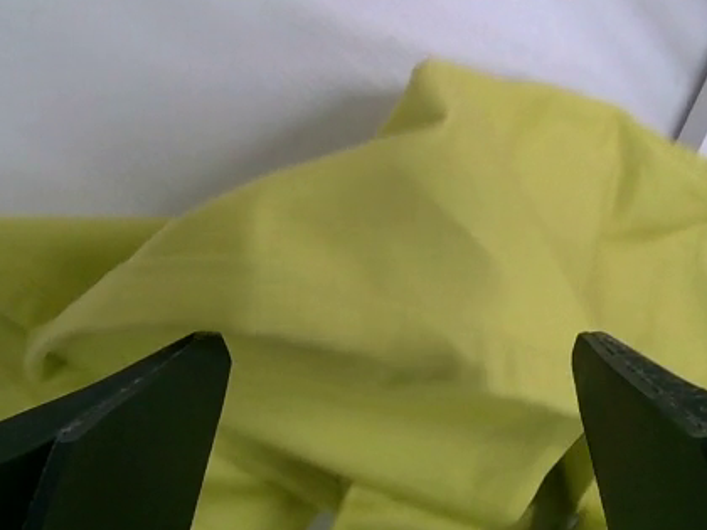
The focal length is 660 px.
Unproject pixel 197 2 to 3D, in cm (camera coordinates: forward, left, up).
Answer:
(24.7, 5.6, 9.6)

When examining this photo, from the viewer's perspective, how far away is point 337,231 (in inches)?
7.15

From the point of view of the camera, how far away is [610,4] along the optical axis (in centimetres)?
36.3

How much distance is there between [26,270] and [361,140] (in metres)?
0.134

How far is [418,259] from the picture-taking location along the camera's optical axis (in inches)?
7.30

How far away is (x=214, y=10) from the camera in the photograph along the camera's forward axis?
250mm

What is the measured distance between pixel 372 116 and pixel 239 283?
136 mm

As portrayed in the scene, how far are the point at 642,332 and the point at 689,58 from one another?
0.187m

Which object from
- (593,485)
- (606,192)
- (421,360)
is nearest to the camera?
(421,360)

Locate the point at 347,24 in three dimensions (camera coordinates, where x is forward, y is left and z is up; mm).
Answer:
(277, 2, 101)

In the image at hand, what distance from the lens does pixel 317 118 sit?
267 mm

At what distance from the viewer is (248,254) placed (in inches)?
6.65

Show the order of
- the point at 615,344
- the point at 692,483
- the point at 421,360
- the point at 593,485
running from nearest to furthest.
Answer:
the point at 692,483 → the point at 615,344 → the point at 421,360 → the point at 593,485

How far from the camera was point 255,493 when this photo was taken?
24.1 centimetres

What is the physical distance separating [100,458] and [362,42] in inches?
8.84

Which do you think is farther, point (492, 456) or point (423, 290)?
point (492, 456)

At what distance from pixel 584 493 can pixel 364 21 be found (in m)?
0.231

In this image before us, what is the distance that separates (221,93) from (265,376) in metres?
0.109

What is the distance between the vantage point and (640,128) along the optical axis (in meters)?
0.341

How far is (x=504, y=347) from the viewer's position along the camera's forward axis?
18.5 centimetres

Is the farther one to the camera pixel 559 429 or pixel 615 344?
pixel 559 429

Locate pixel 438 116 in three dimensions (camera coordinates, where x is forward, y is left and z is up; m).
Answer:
(0.205, -0.027, 0.046)

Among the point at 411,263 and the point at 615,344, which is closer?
the point at 615,344
